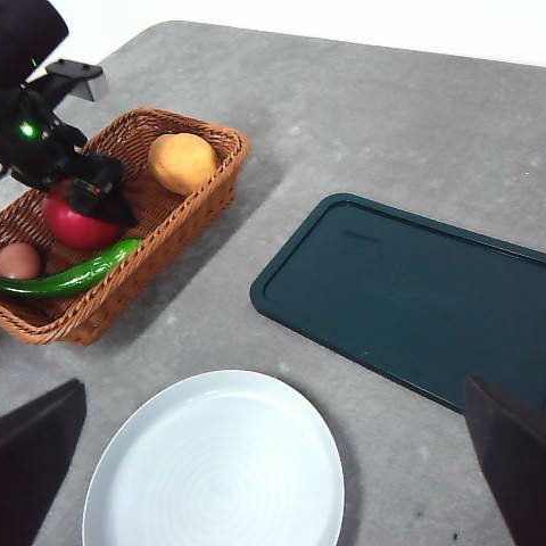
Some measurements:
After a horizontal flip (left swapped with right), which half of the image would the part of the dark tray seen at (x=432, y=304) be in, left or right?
left
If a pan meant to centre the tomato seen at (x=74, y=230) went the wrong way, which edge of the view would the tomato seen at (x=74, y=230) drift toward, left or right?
left
